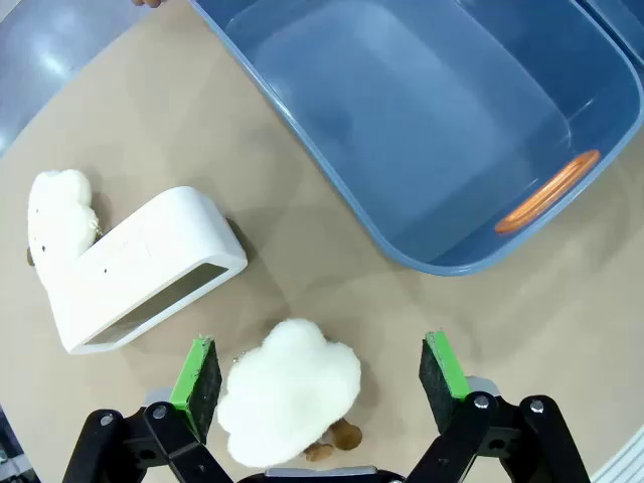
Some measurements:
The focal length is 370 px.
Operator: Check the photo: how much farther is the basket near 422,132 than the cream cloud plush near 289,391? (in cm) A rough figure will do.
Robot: Approx. 5 cm
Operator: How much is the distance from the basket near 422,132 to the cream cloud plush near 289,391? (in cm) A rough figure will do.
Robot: Approx. 19 cm
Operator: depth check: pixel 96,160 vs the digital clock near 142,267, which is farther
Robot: Pixel 96,160
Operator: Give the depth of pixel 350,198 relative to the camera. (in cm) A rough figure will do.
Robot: Approx. 15 cm
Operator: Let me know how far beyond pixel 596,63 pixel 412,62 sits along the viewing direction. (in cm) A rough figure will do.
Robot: Approx. 8 cm
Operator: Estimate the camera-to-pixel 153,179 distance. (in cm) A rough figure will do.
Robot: Approx. 27 cm
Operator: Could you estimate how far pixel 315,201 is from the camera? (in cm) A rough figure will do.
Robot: Approx. 25 cm
